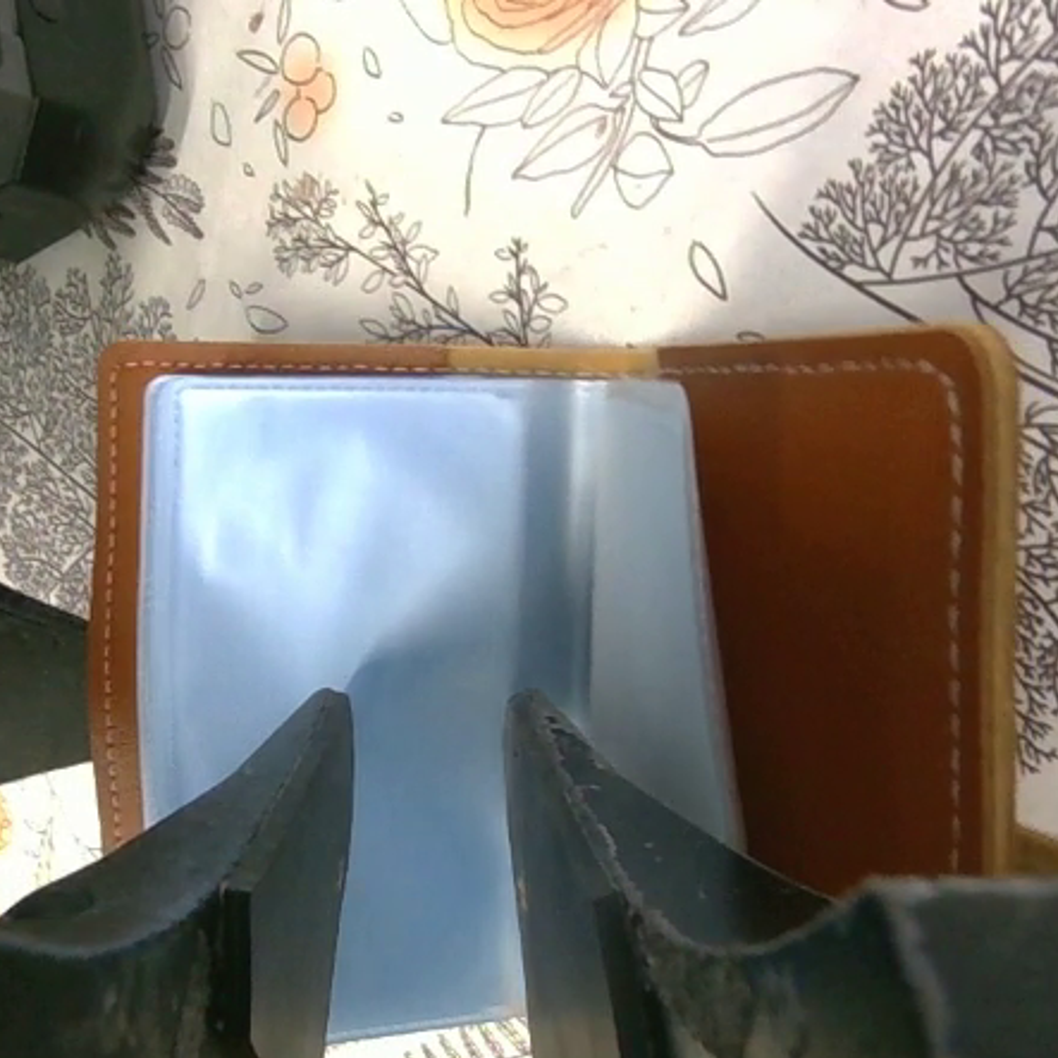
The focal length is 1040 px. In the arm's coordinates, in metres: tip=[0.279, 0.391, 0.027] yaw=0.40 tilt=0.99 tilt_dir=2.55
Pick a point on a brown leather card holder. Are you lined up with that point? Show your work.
Brown leather card holder: at (856, 435)
Spot straight below the gripper: (441, 708)
Offset right in the picture ≈ 0.055 m
Offset up in the picture ≈ 0.038 m
Picture right, in the arm's axes = (cos(yaw), sin(yaw)) = (cos(0.40), sin(0.40)) = (0.921, 0.389)
Picture up, in the arm's axes = (-sin(yaw), cos(yaw)) = (-0.389, 0.921)
Move = offset right * picture right + offset up * picture up = 0.055 * (0.921, 0.389) + 0.038 * (-0.389, 0.921) = (0.036, 0.056) m
Goal = tip + move = (0.279, 0.391) + (0.036, 0.056) = (0.315, 0.447) m
Distance to move = sqrt(0.036^2 + 0.056^2) = 0.067 m
Lined up (within 0.02 m)? 0.067 >= 0.02, so no
